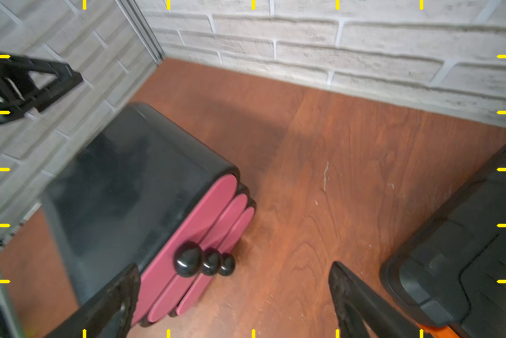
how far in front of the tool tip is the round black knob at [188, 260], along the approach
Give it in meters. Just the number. 0.056
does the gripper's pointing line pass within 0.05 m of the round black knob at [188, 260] Nope.
